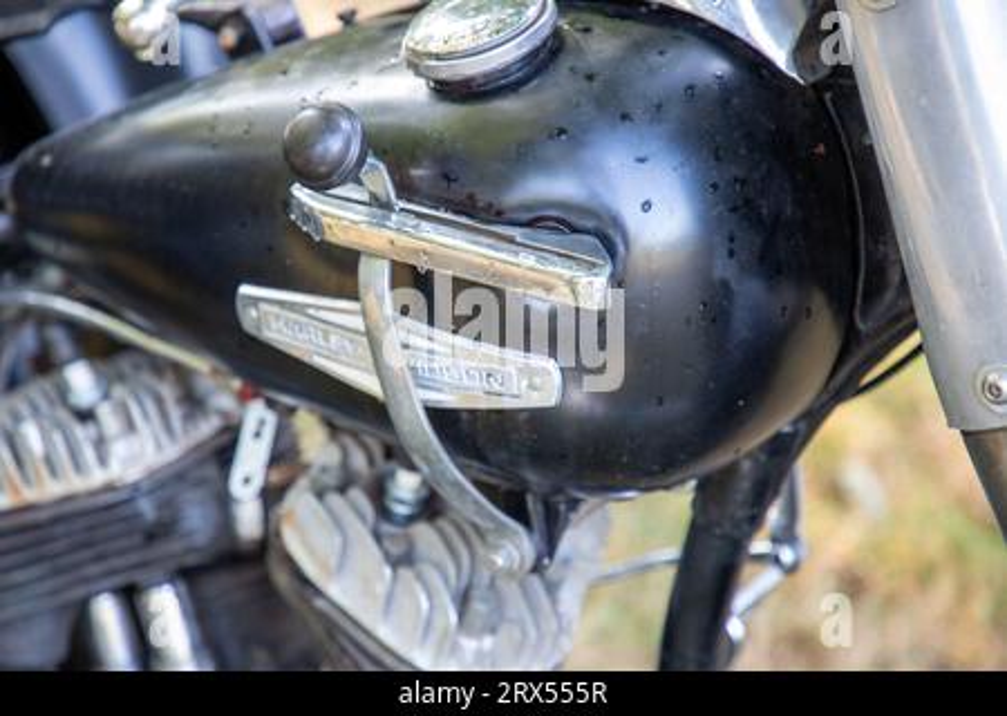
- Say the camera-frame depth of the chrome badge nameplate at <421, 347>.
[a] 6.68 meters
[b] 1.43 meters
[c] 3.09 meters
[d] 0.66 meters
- b
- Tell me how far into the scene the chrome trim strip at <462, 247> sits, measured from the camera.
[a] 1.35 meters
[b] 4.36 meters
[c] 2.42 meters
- a
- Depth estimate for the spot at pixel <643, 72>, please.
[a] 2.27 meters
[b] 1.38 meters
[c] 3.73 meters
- b
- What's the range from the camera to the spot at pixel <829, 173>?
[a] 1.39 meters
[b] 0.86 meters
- a
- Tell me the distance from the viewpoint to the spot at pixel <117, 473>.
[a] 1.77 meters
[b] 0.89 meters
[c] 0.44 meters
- a
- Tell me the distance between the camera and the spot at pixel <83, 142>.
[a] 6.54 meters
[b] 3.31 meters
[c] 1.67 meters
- c
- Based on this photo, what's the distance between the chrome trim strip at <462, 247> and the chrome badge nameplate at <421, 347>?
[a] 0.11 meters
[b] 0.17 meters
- a
